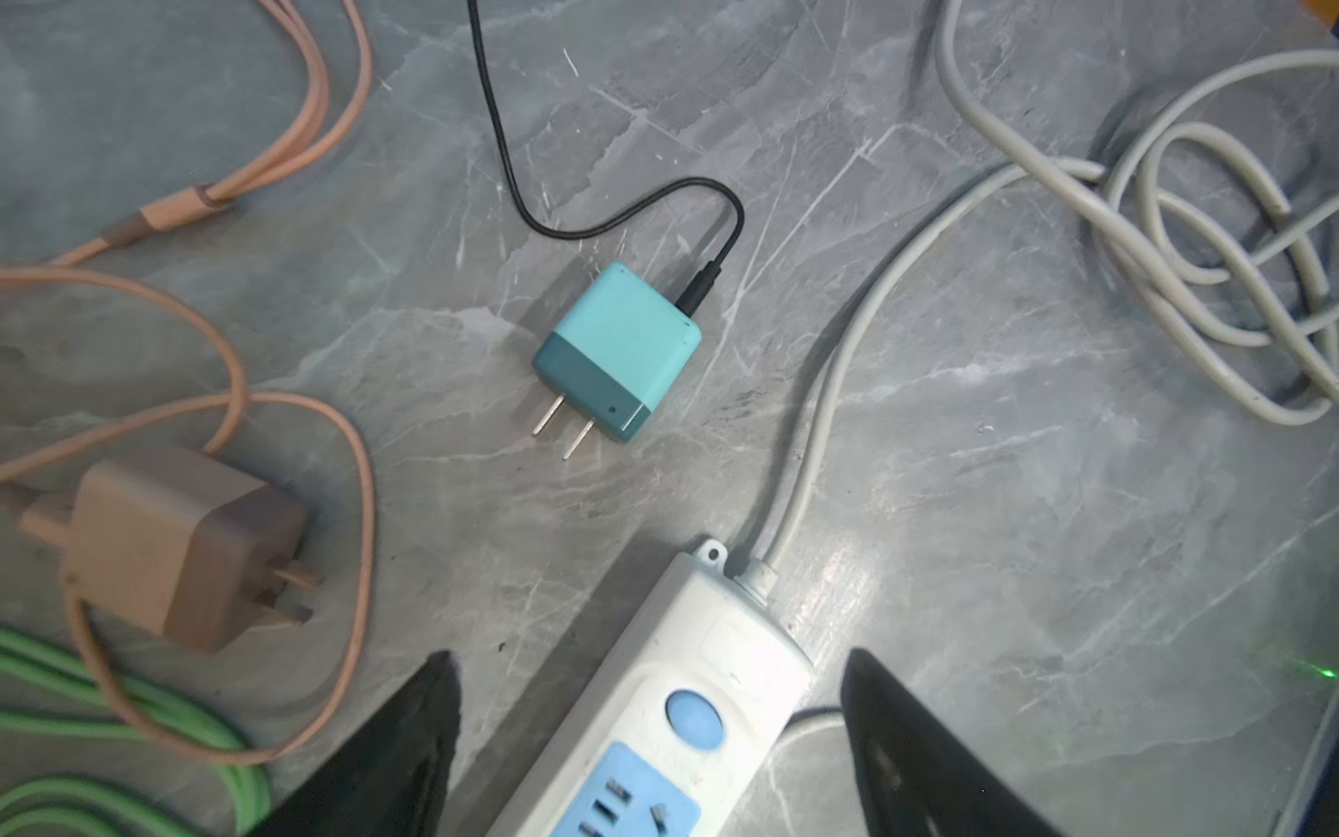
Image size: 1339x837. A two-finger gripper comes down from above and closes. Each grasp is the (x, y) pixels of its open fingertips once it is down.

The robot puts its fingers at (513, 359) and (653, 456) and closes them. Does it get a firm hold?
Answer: Yes

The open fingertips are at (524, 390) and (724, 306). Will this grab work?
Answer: No

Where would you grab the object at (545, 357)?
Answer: [[550, 303], [684, 418]]

